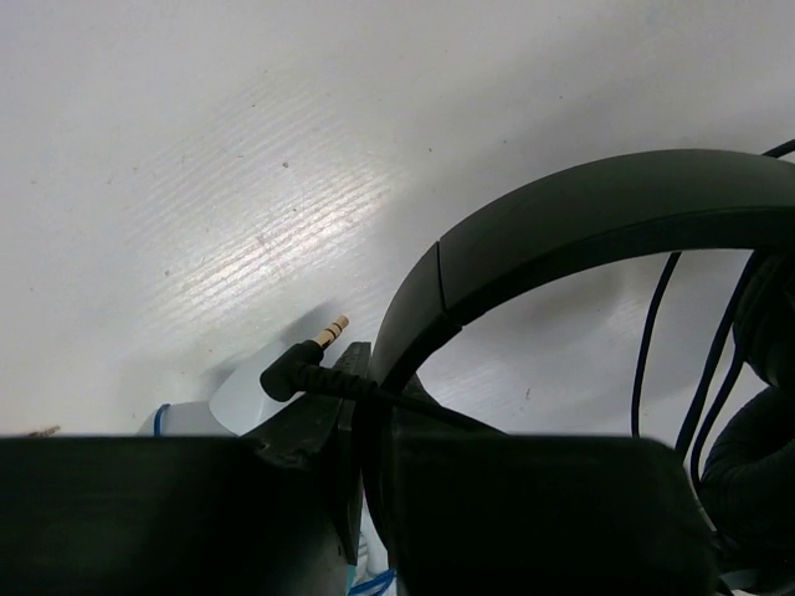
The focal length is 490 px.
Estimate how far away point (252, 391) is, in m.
0.218
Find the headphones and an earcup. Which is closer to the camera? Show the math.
Headphones: pixel (622, 207), depth ≈ 7.3 cm
Earcup: pixel (747, 491), depth ≈ 13.4 cm
Compare the depths: 7.3 < 13.4
Closer to the camera: headphones
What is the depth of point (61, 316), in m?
0.270
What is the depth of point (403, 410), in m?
0.092
